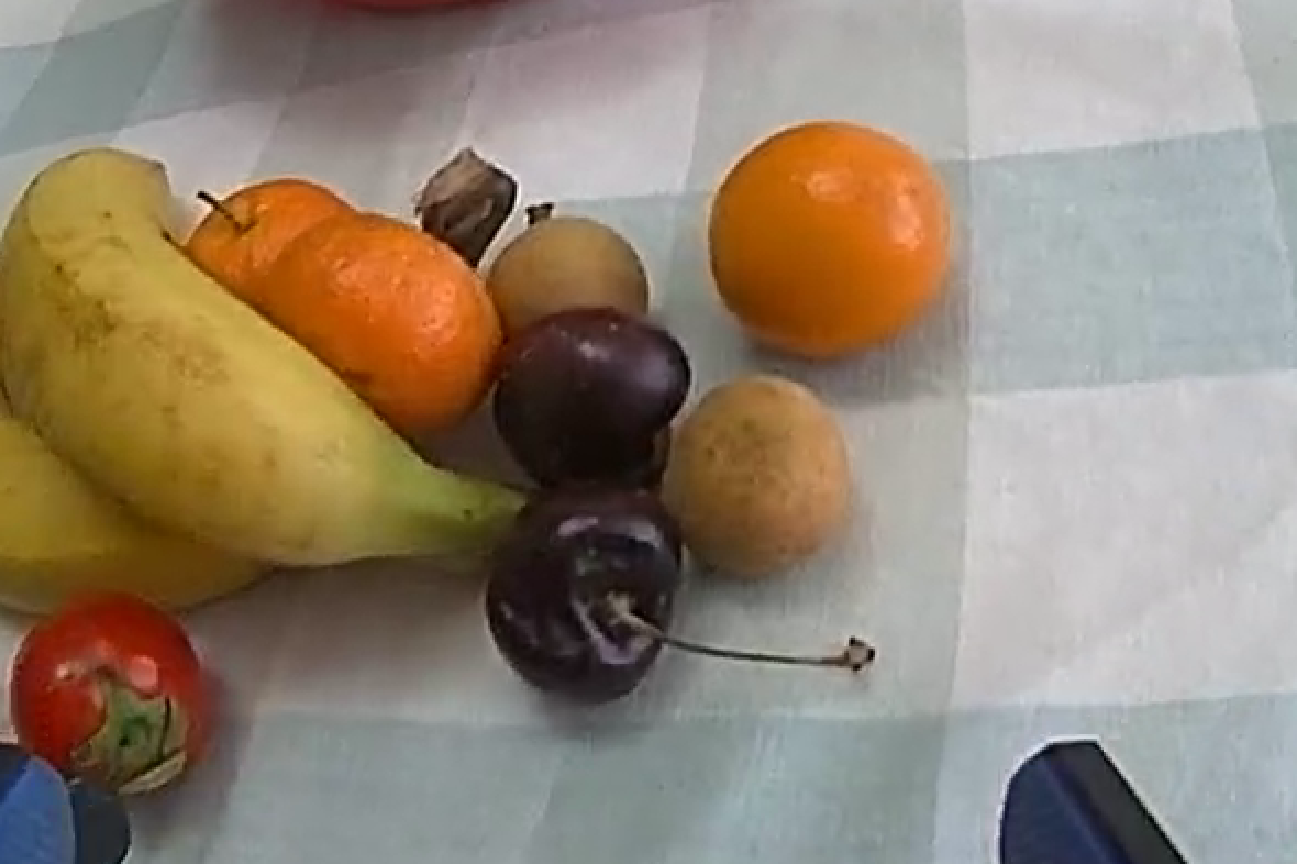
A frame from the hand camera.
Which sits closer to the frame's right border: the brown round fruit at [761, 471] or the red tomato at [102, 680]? the brown round fruit
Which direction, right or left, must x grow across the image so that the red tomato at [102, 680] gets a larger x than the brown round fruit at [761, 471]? left
